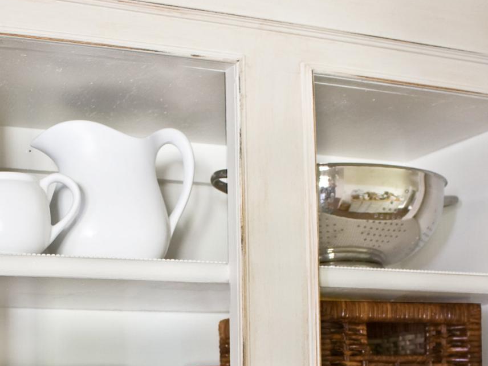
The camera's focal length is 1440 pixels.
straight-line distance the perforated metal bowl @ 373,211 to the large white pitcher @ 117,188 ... 0.29 meters.
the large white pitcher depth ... 1.44 meters.
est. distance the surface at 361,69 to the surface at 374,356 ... 0.30 meters.
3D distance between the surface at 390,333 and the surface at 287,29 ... 0.35 meters.
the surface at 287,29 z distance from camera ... 1.43 meters.
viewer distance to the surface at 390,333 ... 1.57 meters.
